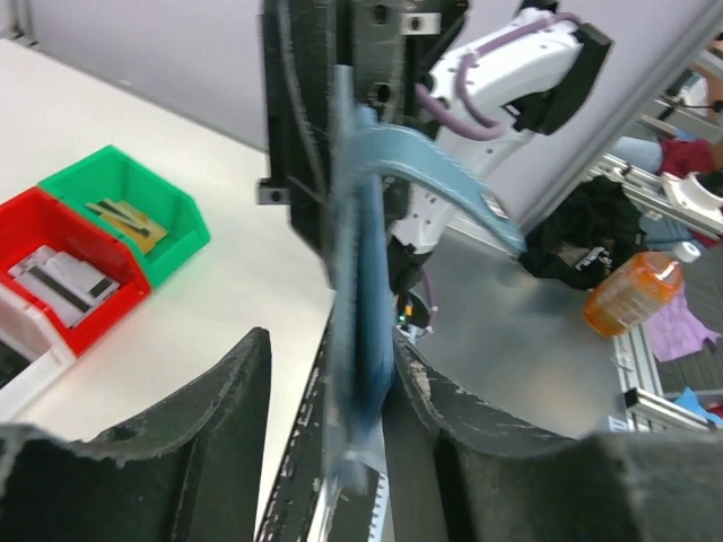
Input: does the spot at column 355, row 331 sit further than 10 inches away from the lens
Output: No.
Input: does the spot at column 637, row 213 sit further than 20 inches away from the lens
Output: Yes.
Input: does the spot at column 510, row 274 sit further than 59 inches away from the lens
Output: No.
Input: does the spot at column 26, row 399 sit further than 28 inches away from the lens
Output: No.
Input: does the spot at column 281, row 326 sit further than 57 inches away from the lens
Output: No.
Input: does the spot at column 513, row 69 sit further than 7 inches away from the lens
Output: Yes.
